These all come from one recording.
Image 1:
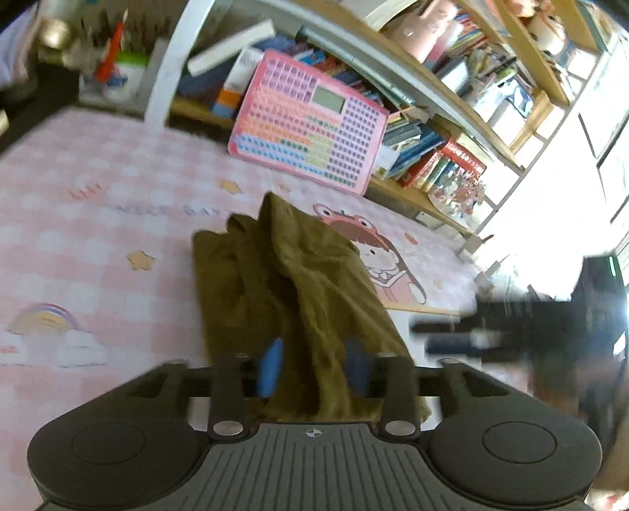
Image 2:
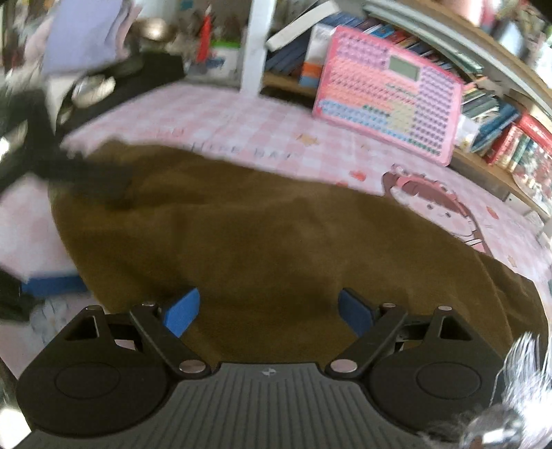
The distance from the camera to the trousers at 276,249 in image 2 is 17.2cm.
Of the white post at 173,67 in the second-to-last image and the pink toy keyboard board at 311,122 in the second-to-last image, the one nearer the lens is the white post.
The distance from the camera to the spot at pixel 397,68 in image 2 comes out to 39.3cm.
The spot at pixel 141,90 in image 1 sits 42.0cm from the camera.
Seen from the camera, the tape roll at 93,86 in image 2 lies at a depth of 34.6cm.
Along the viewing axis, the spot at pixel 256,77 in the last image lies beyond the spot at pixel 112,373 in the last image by 43.1cm.
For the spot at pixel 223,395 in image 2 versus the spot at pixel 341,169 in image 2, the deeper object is the spot at pixel 341,169 in image 2.
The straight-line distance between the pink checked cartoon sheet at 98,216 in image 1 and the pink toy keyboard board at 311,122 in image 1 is 41.5cm.
